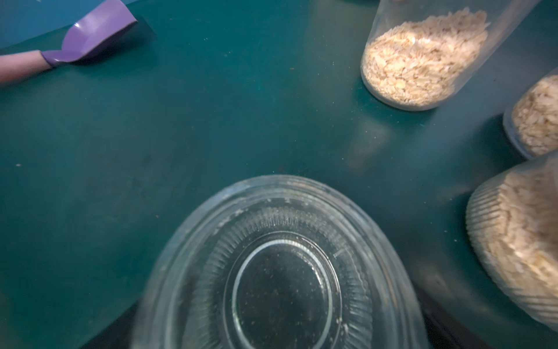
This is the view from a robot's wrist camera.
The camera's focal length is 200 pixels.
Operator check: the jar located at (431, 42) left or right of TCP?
Should be right.
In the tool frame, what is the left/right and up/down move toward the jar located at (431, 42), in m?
Move the gripper 0.097 m to the right and 0.096 m up.
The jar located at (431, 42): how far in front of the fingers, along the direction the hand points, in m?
The jar located at (431, 42): 0.083 m.
